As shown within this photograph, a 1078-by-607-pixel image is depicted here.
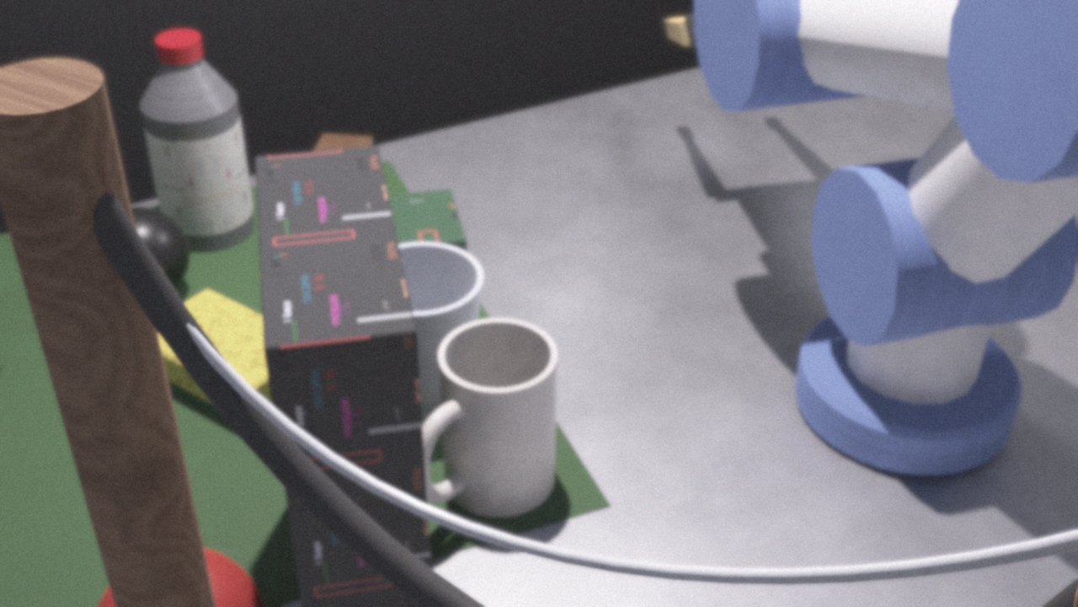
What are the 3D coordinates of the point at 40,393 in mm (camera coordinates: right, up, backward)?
(-320, -58, -802)

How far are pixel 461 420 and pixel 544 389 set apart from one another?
49 mm

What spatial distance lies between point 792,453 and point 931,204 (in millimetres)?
186

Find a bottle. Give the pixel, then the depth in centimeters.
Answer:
(197, 147), 88.4 centimeters

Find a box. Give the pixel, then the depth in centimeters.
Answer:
(342, 355), 49.6 centimeters

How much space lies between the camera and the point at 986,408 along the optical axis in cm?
74.6

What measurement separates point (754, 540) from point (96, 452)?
1.510 feet

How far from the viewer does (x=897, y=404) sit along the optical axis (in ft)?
2.457

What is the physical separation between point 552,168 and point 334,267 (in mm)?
531

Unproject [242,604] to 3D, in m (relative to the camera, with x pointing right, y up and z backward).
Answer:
(-0.139, -0.142, -0.588)

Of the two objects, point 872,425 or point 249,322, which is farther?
point 249,322

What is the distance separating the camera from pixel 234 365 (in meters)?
0.780

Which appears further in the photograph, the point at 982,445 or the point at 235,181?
the point at 235,181

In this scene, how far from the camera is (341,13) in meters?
1.312

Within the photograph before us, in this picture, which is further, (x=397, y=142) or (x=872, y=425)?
(x=397, y=142)

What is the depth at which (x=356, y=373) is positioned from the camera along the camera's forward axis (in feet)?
1.650

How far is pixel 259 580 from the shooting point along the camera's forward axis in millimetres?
677

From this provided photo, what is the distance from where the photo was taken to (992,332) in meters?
0.866

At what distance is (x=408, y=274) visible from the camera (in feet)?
2.562
